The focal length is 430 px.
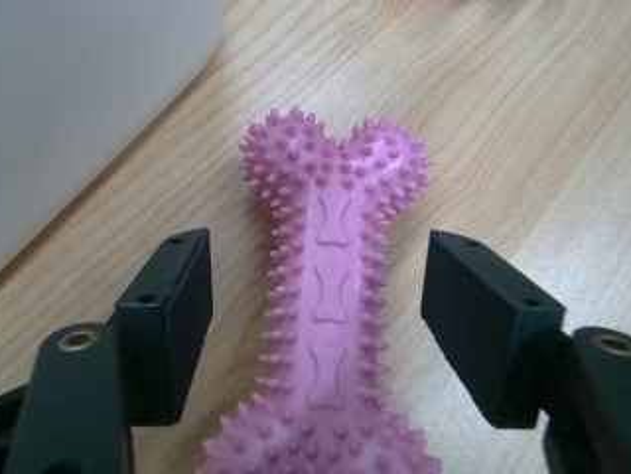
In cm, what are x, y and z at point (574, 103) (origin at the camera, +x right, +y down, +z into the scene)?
(10.0, -5.1, 17.4)

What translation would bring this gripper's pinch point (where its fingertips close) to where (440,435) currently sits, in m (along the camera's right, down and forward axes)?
(0.037, 0.050, 0.014)

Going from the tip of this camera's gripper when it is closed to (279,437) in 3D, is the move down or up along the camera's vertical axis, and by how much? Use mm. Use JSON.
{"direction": "down", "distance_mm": 27}

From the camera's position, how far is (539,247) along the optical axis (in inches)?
5.97

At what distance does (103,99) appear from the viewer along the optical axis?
0.384ft

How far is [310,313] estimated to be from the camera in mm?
86

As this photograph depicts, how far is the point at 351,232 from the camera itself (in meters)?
0.095

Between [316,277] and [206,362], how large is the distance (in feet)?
0.192

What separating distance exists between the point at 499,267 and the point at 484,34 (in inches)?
5.40

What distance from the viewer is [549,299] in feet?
0.243

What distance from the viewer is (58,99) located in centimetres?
10.4

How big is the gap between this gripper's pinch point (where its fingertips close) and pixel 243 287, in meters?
0.034

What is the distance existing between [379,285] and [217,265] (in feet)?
0.214

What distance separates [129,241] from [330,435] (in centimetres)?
9.7

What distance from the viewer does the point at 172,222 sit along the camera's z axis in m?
0.142

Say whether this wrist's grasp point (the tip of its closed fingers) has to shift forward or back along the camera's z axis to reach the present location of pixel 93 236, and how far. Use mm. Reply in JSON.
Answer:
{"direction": "forward", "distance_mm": 24}

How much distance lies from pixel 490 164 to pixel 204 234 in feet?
0.371

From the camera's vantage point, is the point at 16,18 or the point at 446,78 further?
the point at 446,78

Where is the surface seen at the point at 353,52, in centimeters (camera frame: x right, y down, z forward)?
(1.5, -7.4, 17.4)

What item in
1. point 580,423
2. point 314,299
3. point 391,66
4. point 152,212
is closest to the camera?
point 580,423

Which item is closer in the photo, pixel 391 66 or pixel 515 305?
pixel 515 305

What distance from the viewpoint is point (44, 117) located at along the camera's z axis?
0.103 m

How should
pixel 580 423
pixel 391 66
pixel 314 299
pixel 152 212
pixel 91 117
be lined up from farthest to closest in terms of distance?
pixel 391 66 > pixel 152 212 > pixel 91 117 > pixel 314 299 > pixel 580 423

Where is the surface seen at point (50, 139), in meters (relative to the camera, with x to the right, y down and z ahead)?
(-0.072, -0.026, 0.109)

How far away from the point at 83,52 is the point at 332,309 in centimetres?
8.7

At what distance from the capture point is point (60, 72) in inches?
3.90

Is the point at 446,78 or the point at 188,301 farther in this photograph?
the point at 446,78
